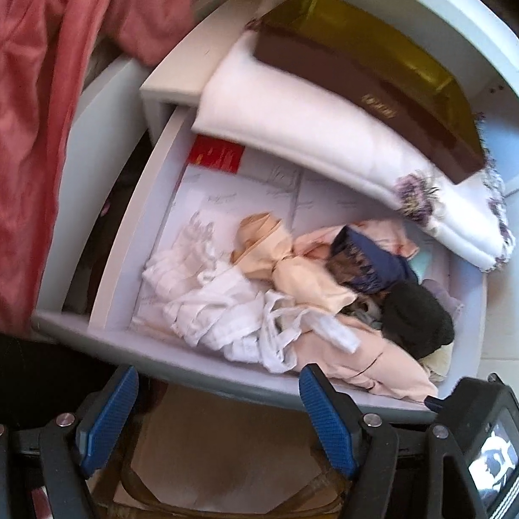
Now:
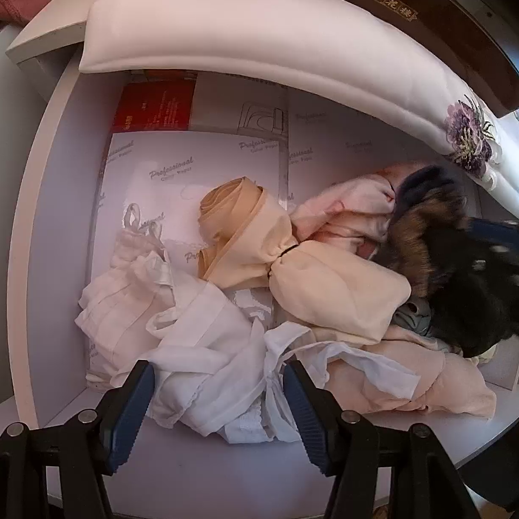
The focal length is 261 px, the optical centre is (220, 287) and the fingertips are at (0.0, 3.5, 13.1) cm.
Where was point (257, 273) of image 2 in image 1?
[266, 266]
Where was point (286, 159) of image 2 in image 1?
[294, 205]
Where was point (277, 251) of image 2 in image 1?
[280, 256]
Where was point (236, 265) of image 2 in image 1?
[255, 259]
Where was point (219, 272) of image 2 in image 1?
[244, 261]
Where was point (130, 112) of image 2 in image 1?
[200, 153]
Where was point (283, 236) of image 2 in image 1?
[286, 249]
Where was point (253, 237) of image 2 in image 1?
[269, 244]
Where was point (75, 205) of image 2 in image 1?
[157, 206]
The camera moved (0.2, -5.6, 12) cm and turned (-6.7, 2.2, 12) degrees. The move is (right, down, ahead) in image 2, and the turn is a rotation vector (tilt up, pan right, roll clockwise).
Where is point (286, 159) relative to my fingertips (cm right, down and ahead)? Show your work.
Same point in image 1: (294, 205)
Lens distortion: large, but it mostly cancels out here
Without the rotation = (294, 205) rotated by (6.7, -2.2, -12) degrees = (264, 158)
Parallax in x = 264 - 286 = -22 px
Pixels from centre = 264 - 220 = 44 px
Depth = (focal length · move right - pixels from centre · move ahead) / parallax = (261 · 0.2 - 44 · 12) / (-22) = (52.2 - 528) / (-22) = -475.8 / (-22) = 21.6 cm
Right of the camera ≈ 6.1 cm
Down from the camera ≈ -12.0 cm
Offset = (right, down, depth) - fingertips = (6.1, -12.0, 21.6) - (0.0, 3.5, 13.1) = (6.1, -15.5, 8.5) cm
Between the fingers? no
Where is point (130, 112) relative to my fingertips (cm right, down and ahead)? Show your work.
Same point in image 1: (200, 153)
Lens distortion: too large to triangulate
Estimated depth ≈ 20.3 cm
Right of the camera ≈ -8.9 cm
Down from the camera ≈ -17.3 cm
Offset = (right, down, depth) - fingertips = (-8.9, -17.3, 20.3) - (0.0, 3.5, 13.1) = (-8.9, -20.8, 7.2) cm
Between the fingers? no
